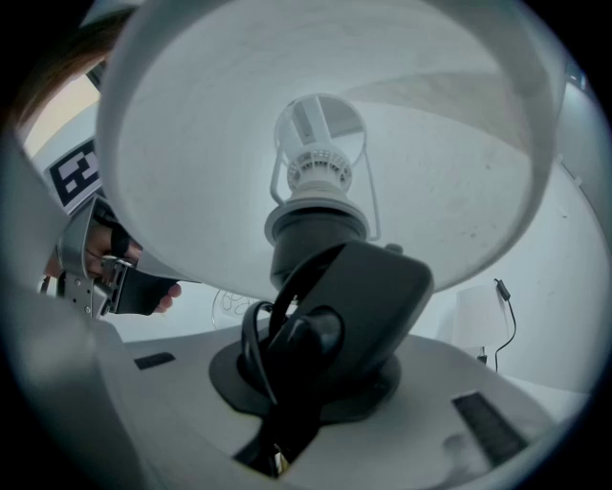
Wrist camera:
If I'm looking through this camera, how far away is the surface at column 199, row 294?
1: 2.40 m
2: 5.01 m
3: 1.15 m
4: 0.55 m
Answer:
4
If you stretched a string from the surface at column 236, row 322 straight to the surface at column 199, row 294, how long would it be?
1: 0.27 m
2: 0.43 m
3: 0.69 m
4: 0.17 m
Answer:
1
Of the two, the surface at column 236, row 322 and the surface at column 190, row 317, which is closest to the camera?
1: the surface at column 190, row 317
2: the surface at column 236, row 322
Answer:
1
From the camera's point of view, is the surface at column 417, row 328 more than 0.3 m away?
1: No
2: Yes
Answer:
2
